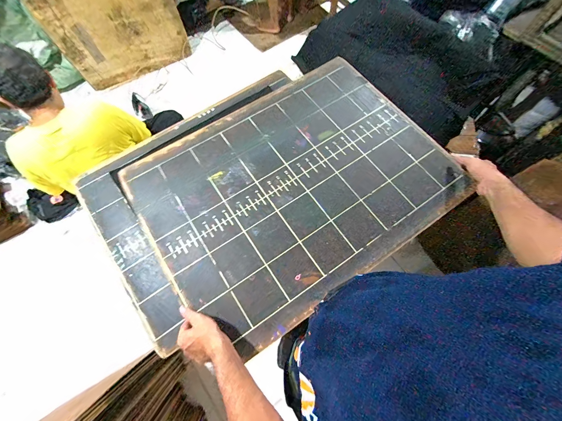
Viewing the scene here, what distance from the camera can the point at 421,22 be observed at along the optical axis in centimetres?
106.7

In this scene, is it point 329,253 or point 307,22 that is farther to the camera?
point 307,22

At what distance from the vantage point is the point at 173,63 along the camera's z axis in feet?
6.166

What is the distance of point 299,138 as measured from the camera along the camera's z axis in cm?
71.8

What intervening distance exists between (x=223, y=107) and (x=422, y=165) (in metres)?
0.659

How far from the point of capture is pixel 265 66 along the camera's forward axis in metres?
2.169

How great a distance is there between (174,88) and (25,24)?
95.6 cm

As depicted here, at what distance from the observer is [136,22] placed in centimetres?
166.4

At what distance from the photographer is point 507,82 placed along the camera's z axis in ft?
4.036

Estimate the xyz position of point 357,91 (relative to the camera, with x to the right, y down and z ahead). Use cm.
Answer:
(23.8, -36.9, 76.6)

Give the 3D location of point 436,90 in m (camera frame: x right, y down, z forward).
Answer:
(0.931, -0.720, 1.475)

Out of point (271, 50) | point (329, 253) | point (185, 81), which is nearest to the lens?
point (329, 253)

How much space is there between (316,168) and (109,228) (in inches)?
23.83

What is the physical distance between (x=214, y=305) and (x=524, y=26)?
64.04 inches

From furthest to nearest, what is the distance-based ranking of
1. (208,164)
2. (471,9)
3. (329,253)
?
1. (471,9)
2. (208,164)
3. (329,253)

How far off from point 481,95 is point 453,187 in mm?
1154

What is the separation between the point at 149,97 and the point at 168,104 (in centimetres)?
12.8

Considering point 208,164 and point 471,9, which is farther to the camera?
point 471,9

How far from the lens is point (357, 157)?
68.9 cm

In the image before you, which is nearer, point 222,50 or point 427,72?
point 427,72

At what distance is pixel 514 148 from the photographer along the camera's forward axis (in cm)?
112.4

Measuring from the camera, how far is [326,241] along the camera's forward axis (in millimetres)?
608

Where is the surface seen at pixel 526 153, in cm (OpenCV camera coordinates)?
(109.3, -25.2, 109.6)
